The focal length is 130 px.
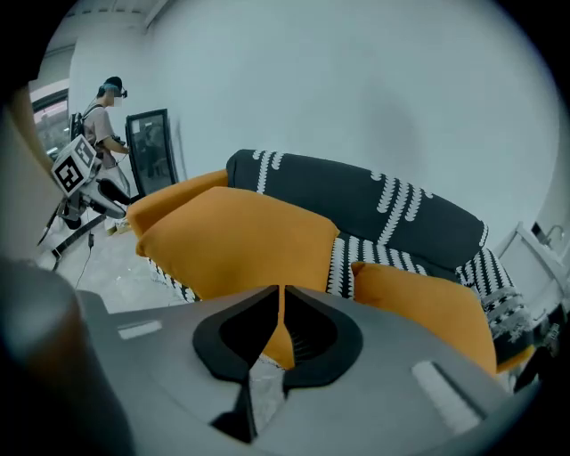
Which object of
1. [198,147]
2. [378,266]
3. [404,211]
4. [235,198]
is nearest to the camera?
[378,266]

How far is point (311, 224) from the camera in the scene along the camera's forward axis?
1.166 ft

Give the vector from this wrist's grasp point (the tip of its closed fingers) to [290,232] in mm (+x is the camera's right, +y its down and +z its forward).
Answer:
(20, -39, 206)

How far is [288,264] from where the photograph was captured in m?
0.267

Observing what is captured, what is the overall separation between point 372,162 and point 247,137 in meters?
0.675

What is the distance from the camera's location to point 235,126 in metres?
0.678

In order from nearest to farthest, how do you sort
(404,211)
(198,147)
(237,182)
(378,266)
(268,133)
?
1. (378,266)
2. (404,211)
3. (268,133)
4. (237,182)
5. (198,147)

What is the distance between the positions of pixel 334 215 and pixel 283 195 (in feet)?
0.856

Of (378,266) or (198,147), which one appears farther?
(198,147)

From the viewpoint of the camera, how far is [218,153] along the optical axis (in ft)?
2.702

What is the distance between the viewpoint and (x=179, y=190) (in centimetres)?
49.7

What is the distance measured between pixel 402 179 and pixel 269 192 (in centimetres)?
63.7

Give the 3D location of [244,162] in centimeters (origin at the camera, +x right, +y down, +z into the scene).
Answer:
(-22.4, -35.1, 69.0)

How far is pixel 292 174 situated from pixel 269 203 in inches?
12.51

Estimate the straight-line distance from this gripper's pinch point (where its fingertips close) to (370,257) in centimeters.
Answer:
51.5

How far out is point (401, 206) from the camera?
0.462 meters

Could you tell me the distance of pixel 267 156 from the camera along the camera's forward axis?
0.641 meters

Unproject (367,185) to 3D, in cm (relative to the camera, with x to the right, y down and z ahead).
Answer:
(34.3, -16.9, 50.2)

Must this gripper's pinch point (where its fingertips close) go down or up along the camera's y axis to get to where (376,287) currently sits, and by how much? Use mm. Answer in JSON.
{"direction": "down", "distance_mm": 72}

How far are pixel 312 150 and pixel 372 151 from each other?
0.903ft

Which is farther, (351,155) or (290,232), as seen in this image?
(351,155)

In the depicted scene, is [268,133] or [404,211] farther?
[268,133]

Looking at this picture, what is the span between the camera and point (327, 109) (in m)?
0.467

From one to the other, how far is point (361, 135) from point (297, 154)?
1.003ft

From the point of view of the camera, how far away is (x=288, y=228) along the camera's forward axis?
31.7cm

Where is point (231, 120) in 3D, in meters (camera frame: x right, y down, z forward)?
(-0.329, -0.644, 0.670)

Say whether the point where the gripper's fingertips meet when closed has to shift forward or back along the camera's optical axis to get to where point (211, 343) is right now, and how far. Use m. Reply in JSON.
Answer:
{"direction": "back", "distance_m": 0.067}
